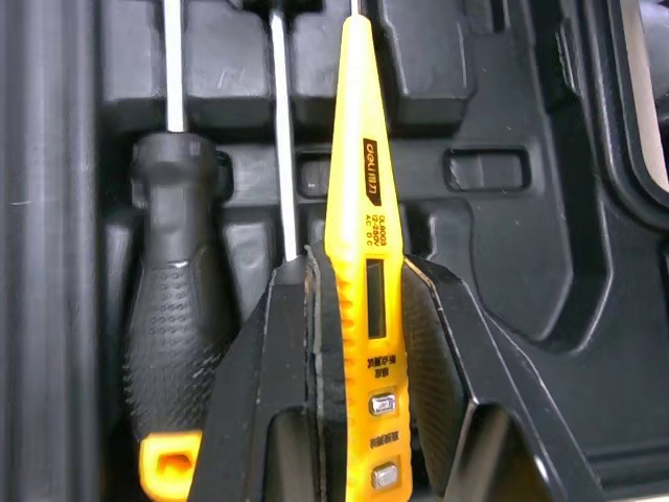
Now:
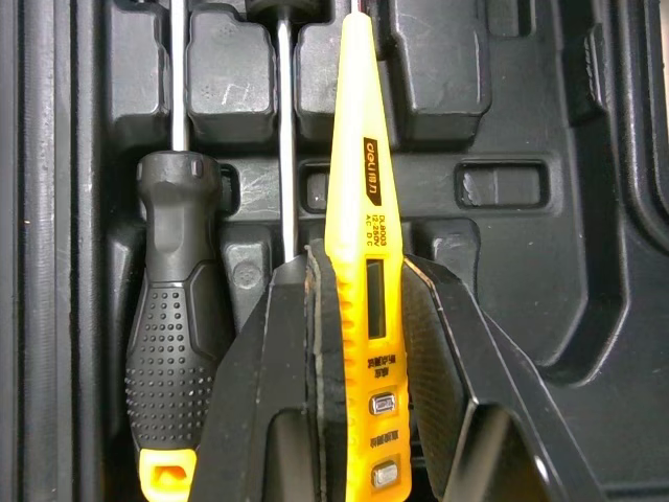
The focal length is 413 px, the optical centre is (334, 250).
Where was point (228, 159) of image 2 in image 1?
[224, 145]
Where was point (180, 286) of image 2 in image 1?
[181, 266]
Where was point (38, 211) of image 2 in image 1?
[31, 191]
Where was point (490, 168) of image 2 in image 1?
[475, 154]
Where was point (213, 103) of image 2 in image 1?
[209, 87]
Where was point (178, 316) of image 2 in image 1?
[179, 296]
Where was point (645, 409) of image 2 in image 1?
[634, 373]
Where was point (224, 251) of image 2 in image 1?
[224, 233]
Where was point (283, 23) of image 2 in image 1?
[276, 11]
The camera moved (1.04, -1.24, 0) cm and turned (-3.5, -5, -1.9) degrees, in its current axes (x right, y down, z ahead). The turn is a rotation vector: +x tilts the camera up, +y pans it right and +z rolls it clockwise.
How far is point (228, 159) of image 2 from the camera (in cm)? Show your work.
In image 1: (224, 145)
Lens distortion: small
Without the rotation = (224, 145) rotated by (3.5, 5, 1.9) degrees = (264, 117)
Parallax in y = 117 - 159 = -42 px
Pixels from centre = 117 - 250 = -133 px
Depth = (focal length * move down - pixels from centre * move ahead) / parallax = (413 * (-1.24) - (-133) * 0) / (-42) = (-512.12 - 0) / (-42) = -512.12 / (-42) = 12.2 cm
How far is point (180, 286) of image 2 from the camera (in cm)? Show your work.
In image 1: (181, 266)
Lens distortion: small
Without the rotation = (181, 266) rotated by (3.5, 5, 1.9) degrees = (221, 236)
Parallax in y = 236 - 286 = -50 px
Pixels from centre = 236 - 250 = -14 px
Depth = (focal length * move down - pixels from centre * move ahead) / parallax = (413 * (-1.24) - (-14) * 0) / (-50) = (-512.12 - 0) / (-50) = -512.12 / (-50) = 10.2 cm
